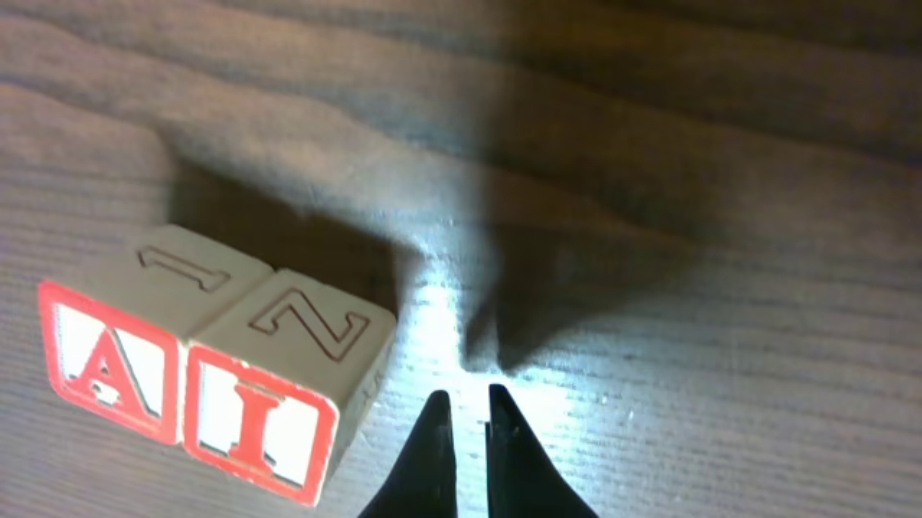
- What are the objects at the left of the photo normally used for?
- They are toy blocks, normally used by children for stacking and for learning letters and numbers.
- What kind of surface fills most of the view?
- It is a brown surface with a dark wood grain pattern.
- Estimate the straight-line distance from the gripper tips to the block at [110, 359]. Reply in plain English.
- About 2.6 inches from the block at [110, 359].
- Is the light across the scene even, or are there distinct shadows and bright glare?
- The light is uneven, with dark shadows and a bright patch of glare.
